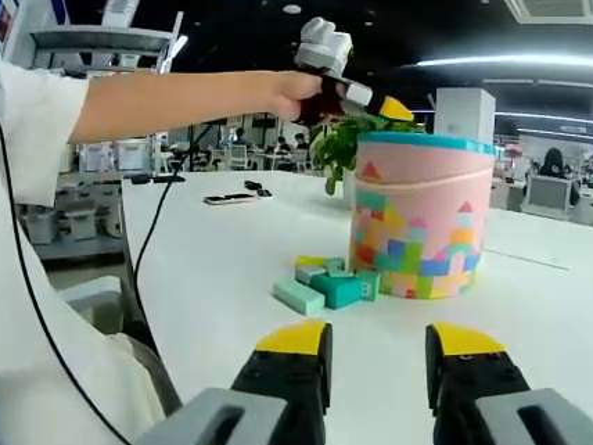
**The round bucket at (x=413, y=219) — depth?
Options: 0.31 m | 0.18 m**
0.31 m

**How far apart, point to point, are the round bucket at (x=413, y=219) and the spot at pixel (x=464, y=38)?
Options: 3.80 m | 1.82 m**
3.80 m

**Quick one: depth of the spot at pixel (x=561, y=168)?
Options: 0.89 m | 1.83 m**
1.83 m

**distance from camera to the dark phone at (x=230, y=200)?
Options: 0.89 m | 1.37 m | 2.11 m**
0.89 m

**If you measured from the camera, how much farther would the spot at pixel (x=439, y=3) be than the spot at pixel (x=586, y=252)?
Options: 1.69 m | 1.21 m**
1.69 m

